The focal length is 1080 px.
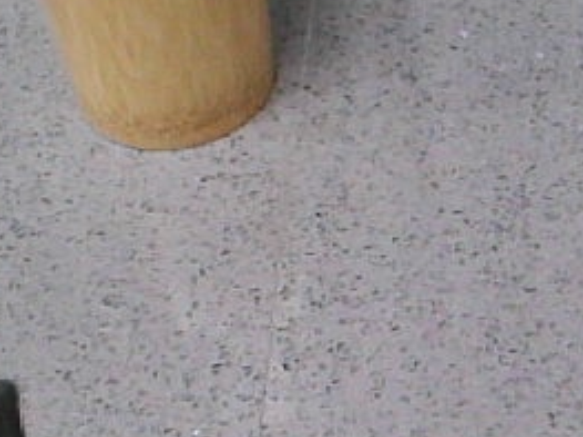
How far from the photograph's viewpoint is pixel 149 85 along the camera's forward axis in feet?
1.232

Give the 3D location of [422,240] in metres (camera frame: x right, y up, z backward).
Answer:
(0.045, -0.008, -0.370)

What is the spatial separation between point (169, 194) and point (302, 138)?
0.053 m

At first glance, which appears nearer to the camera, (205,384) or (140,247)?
(205,384)

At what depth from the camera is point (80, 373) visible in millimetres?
350

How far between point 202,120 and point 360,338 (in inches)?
4.02

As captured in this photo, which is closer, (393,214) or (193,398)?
(193,398)

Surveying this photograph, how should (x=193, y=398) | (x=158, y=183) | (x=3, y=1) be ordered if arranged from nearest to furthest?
(x=193, y=398)
(x=158, y=183)
(x=3, y=1)

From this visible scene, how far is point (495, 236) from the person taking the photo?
0.368 metres

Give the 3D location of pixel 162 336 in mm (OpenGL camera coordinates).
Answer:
(-41, -38, -356)

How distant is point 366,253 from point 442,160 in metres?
0.050

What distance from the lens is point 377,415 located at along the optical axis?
33.1 cm

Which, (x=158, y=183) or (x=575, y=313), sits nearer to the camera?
(x=575, y=313)

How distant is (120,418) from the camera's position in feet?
1.114

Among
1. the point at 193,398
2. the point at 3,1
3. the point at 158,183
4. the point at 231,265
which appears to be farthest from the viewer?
the point at 3,1

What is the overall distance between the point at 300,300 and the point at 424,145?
8.0 centimetres

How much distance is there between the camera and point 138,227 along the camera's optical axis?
1.260 feet

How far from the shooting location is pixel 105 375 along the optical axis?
0.349 meters

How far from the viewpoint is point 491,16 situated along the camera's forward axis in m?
0.437

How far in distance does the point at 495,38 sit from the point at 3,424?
0.352m

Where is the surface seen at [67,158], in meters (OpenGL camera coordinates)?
(-0.082, 0.022, -0.407)

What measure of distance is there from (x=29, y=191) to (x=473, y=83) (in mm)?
170

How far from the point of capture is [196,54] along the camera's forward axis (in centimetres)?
36.8
